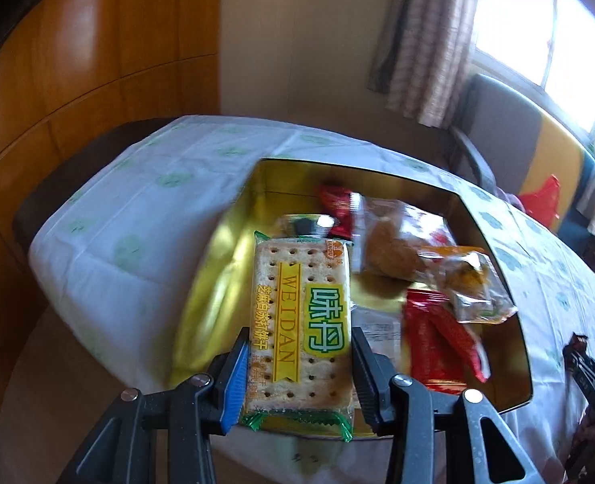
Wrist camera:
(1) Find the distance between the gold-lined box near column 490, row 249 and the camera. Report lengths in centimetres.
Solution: 21.2 centimeters
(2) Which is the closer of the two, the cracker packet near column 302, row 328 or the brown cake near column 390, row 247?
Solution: The cracker packet
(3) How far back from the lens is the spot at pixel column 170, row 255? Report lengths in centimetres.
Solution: 24.7 centimeters
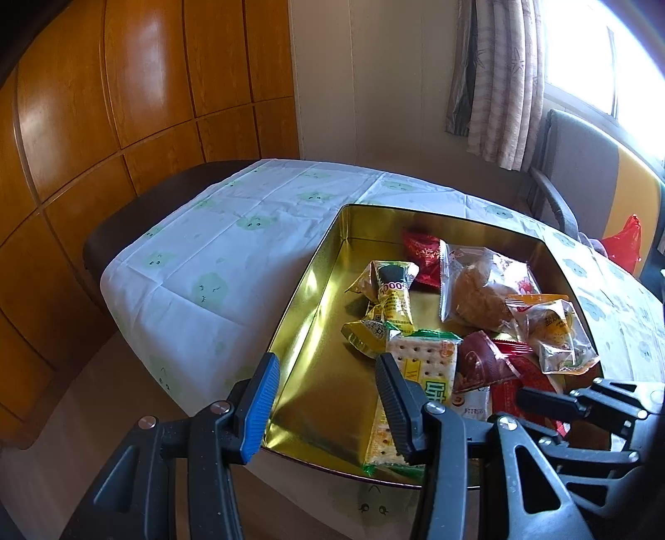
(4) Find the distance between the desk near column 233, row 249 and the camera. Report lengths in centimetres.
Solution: 34.2 centimeters
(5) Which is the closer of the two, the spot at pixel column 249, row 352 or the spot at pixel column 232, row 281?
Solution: The spot at pixel column 249, row 352
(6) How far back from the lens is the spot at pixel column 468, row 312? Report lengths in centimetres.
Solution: 21.3 centimeters
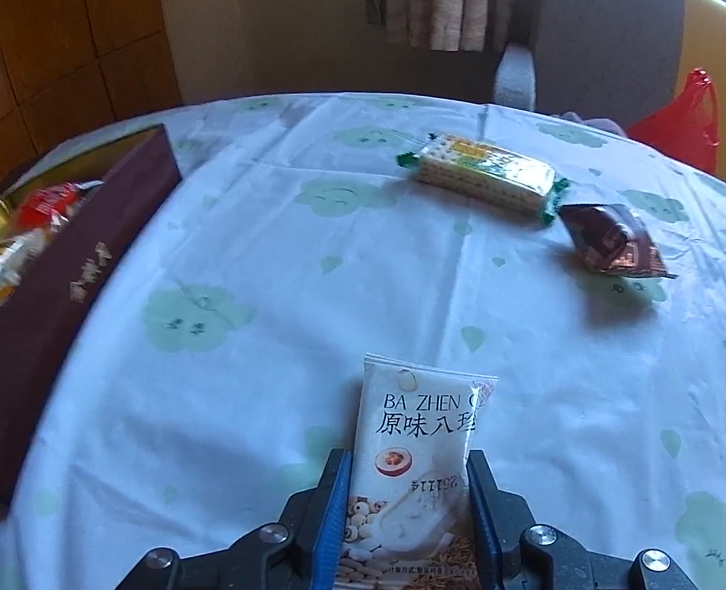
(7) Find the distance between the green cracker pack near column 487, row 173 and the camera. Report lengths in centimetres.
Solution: 23.3 centimeters
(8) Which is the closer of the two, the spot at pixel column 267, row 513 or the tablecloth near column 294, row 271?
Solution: The spot at pixel column 267, row 513
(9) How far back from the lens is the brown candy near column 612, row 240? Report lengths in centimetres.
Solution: 17.5 centimeters
